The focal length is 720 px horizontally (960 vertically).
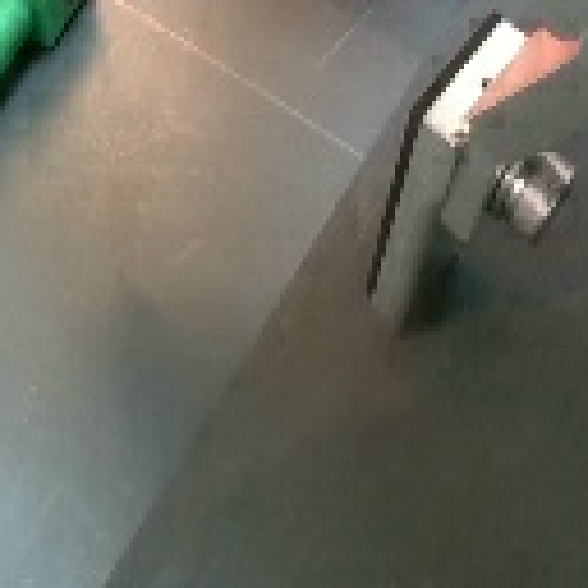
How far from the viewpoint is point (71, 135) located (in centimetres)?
20.2

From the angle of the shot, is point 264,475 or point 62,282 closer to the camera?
point 264,475

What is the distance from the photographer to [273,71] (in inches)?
8.66

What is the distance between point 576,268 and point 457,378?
2.1 centimetres

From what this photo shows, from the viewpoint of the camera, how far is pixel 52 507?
0.515ft

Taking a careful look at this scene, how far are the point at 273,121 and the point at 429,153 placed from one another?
0.103m

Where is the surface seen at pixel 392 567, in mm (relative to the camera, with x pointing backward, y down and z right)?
(-99, 27, 13)

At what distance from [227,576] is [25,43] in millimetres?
153

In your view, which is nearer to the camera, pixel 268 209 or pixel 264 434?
pixel 264 434

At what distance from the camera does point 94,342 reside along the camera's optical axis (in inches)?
6.90

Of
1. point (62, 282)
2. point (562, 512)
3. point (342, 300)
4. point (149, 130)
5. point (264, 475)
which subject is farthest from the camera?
point (149, 130)

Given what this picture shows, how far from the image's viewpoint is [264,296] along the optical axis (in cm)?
18.6

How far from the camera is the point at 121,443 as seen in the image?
6.50 inches

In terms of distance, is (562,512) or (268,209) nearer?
(562,512)

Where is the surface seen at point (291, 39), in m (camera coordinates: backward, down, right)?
(-0.227, -0.061, -0.001)

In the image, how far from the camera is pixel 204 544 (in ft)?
0.426

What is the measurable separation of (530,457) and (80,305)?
0.390ft

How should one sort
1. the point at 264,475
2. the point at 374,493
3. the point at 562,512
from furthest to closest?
1. the point at 264,475
2. the point at 374,493
3. the point at 562,512

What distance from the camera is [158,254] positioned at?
18.8cm

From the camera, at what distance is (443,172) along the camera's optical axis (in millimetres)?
114

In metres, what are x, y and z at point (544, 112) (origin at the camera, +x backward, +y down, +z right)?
(-0.100, -0.018, 0.033)

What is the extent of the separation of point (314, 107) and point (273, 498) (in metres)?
0.113
